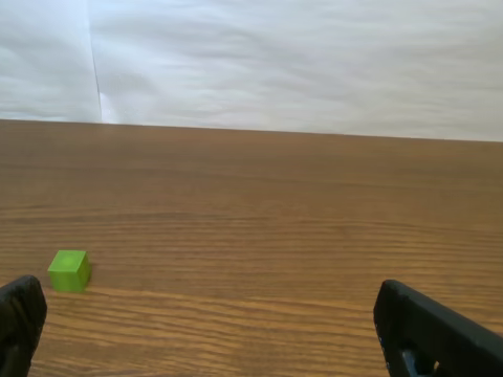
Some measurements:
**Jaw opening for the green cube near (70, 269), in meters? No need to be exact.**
0.04

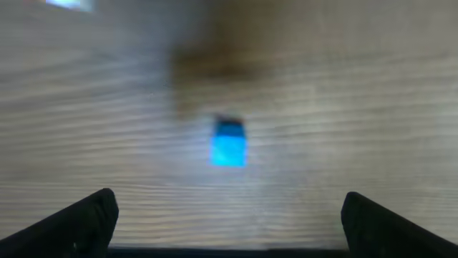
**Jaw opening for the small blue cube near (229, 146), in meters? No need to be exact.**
0.03

